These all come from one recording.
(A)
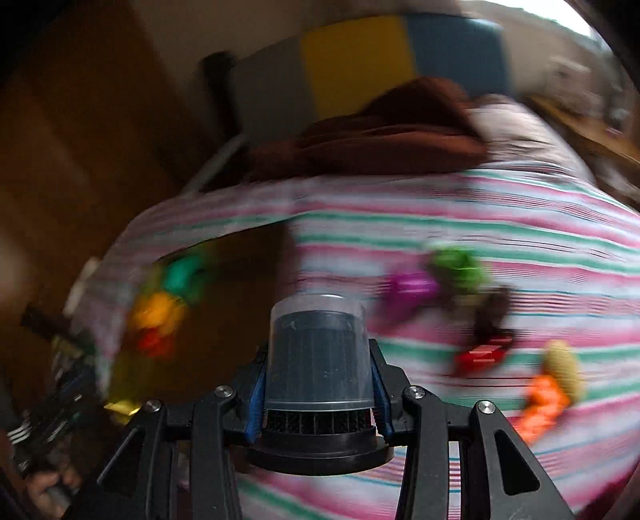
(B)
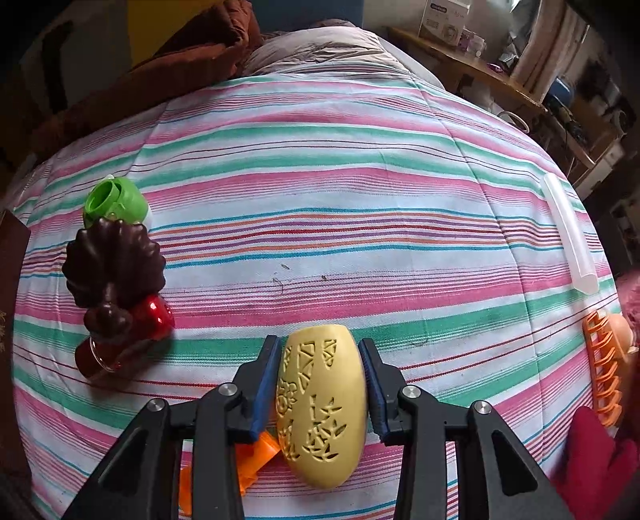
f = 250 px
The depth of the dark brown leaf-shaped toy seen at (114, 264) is 0.098m.
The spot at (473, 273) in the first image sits 0.236m from the camera.
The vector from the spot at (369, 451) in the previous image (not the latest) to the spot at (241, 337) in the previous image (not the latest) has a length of 0.252m.
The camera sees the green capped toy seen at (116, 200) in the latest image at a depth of 0.126m.
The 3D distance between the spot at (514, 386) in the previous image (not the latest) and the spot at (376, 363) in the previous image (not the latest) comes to 0.189m.
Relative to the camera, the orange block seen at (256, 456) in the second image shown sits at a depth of 0.092m.
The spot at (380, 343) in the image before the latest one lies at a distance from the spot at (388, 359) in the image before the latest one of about 0.020m.
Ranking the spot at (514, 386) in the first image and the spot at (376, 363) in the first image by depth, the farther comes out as the spot at (514, 386) in the first image.
